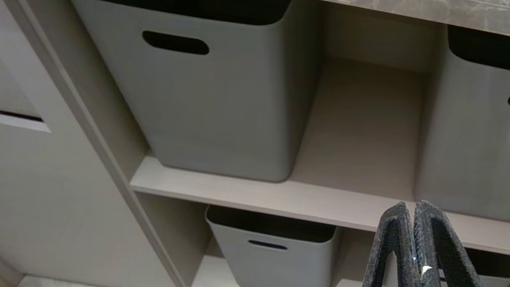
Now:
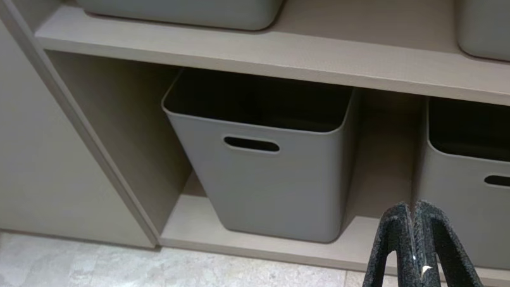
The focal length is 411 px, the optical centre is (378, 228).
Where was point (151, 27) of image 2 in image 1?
[206, 177]
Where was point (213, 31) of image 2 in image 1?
[248, 182]
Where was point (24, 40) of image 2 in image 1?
[123, 188]
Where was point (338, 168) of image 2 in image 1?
[329, 259]
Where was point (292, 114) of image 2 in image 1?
hidden
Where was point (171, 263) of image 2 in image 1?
out of view
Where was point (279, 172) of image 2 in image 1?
[286, 260]
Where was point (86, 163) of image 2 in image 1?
[145, 250]
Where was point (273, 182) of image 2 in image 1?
[280, 265]
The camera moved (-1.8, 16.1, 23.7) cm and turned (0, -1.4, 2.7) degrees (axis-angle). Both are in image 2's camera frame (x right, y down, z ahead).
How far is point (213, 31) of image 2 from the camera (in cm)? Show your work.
Same point in image 1: (248, 182)
Lens distortion: small
With the camera's turn undone = (248, 182) rotated by (0, 1.4, -2.7) degrees = (257, 188)
Shift in y = 188 - 31 = 157 px
Pixels from centre = 188 - 228 = -40 px
Depth = (focal length * move down - pixels from centre * move ahead) / shift = (411 * 16.1 - (-40) * 23.7) / 157 = (6617.1 - (-948)) / 157 = 7565.1 / 157 = 48.2 cm
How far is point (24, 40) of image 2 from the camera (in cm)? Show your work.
Same point in image 1: (123, 188)
Lens distortion: too large to triangulate
Depth ~ 44.8 cm
